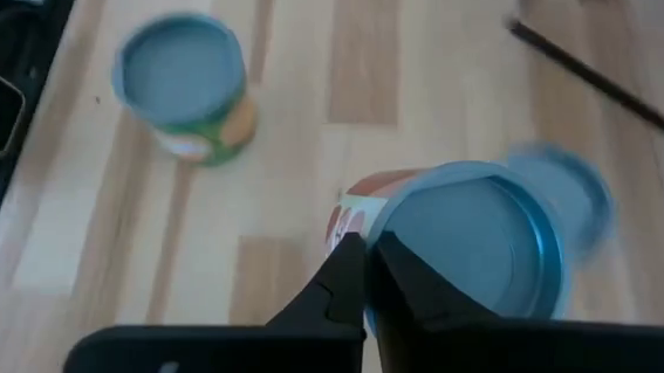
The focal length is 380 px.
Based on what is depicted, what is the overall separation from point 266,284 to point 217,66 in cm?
11.5

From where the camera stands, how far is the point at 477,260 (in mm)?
115

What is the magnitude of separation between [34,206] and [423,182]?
222 millimetres

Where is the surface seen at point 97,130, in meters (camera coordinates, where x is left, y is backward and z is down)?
(0.143, -0.228, -0.034)

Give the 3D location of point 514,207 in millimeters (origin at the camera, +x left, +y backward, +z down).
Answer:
(-56, -117, 6)

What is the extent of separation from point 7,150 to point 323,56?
19.7cm

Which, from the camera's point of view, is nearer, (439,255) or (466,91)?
(439,255)

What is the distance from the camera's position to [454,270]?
4.46 inches

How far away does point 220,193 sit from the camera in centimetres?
21.9

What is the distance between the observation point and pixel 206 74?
0.605 feet

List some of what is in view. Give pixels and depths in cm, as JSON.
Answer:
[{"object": "red-and-white can", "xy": [460, 248], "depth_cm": 11.4}]

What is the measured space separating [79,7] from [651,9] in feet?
1.313

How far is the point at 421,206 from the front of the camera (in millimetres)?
113

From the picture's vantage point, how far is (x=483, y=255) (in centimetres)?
11.5

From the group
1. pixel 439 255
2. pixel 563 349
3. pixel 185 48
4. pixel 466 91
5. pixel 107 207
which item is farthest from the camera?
pixel 466 91

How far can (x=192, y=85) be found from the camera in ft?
0.599

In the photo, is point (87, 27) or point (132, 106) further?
point (87, 27)

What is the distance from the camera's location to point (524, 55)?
25.7cm
